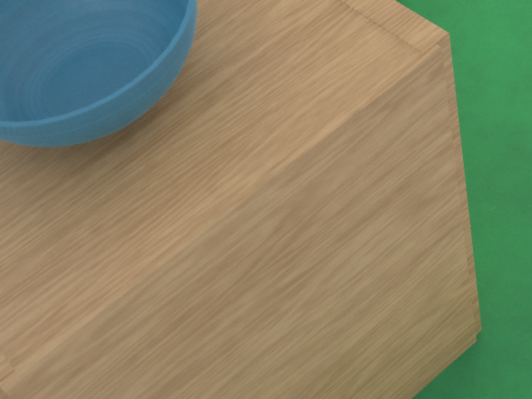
Give me the range from the camera to the surface at 494,151. Roughly is fine.
Depth: 79 cm.
Give me the range from the camera to the surface at 268,174. Roughly is fine.
Depth: 44 cm.
Give me the range from the camera to the surface at 28,265. Roughly is fine.
Depth: 44 cm.
